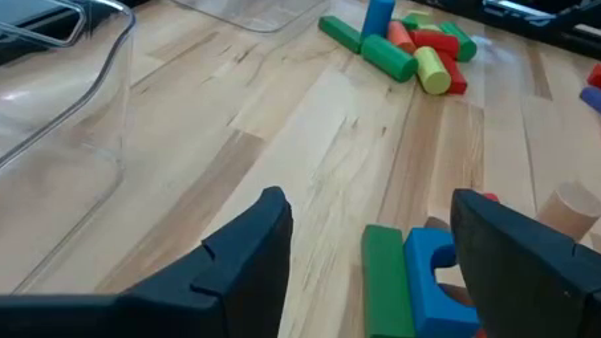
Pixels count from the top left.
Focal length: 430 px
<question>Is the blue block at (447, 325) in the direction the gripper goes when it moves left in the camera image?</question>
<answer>no</answer>
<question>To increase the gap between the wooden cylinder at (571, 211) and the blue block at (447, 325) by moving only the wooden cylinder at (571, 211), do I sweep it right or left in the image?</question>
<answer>right</answer>
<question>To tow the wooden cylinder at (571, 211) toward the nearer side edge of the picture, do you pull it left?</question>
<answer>no</answer>
